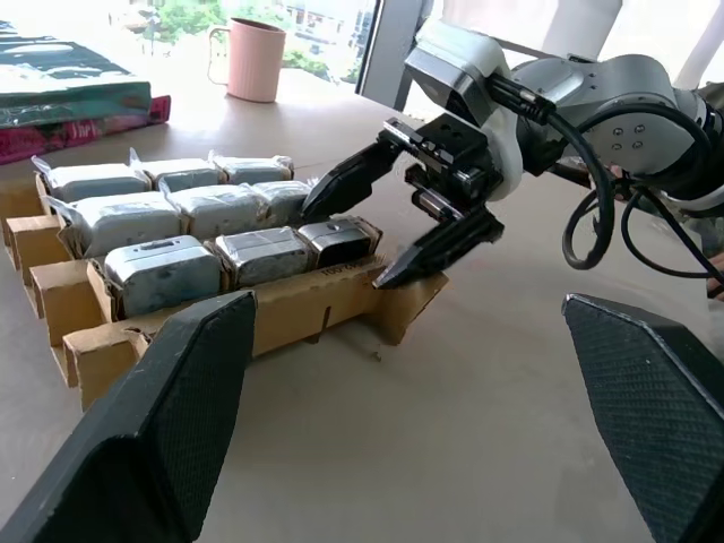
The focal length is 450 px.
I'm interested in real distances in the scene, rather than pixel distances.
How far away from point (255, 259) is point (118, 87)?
0.26 m

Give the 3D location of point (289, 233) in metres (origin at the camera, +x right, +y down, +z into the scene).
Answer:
(-0.038, -0.020, 0.231)

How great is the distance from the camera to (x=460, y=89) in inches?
8.50

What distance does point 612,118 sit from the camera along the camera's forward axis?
0.27m

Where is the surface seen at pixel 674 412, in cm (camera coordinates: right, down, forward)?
(4.7, 2.1, 6.6)

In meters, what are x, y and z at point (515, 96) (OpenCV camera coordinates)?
(0.075, -0.086, 0.216)

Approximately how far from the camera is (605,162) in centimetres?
29.5

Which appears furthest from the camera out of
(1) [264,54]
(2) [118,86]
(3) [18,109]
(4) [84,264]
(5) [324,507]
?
(1) [264,54]

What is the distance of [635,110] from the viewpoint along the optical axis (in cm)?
25.5

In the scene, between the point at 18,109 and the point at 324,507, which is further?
the point at 18,109

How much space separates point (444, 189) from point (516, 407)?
4.95 inches

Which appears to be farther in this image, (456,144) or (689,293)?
(689,293)

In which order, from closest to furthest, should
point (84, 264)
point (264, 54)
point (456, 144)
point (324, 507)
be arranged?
1. point (324, 507)
2. point (84, 264)
3. point (456, 144)
4. point (264, 54)

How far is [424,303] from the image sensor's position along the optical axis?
0.24 m

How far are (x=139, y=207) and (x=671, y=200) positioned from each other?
343 millimetres

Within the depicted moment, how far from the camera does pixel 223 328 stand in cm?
8.2

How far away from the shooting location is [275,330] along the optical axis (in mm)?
214

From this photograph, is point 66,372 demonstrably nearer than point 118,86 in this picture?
Yes

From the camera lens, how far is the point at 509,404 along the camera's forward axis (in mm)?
229

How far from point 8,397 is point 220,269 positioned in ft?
0.30

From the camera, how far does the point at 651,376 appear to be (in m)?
0.07

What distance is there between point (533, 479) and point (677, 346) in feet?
0.48
